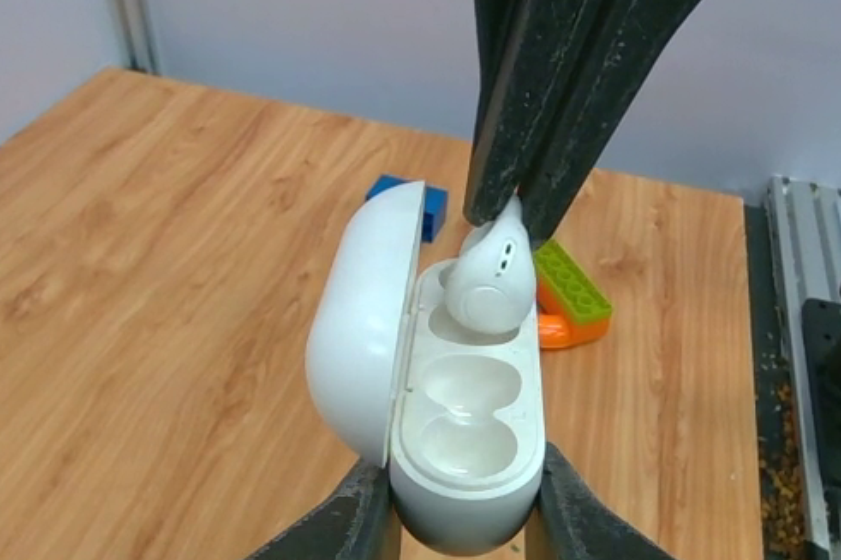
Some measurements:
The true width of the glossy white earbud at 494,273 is 1.4 centimeters.
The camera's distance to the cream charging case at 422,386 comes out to 11.9 centimeters.
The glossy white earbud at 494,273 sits 12.7 centimeters from the camera.
